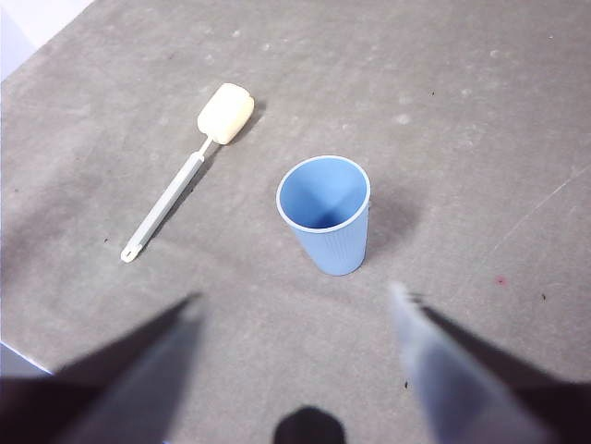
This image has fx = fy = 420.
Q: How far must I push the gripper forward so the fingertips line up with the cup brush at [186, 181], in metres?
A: Along where the gripper points, the separation between its tips and the cup brush at [186, 181] is 0.399m.
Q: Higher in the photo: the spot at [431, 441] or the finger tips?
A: The finger tips are higher in the photo.
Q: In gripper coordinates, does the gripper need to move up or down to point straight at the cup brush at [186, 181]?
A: In the tool frame, pointing straight at the cup brush at [186, 181] requires the gripper to move down.
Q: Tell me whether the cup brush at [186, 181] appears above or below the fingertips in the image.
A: In the image, the cup brush at [186, 181] is above the fingertips.
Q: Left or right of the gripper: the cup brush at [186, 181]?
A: The side of the gripper that the cup brush at [186, 181] is on is the left.
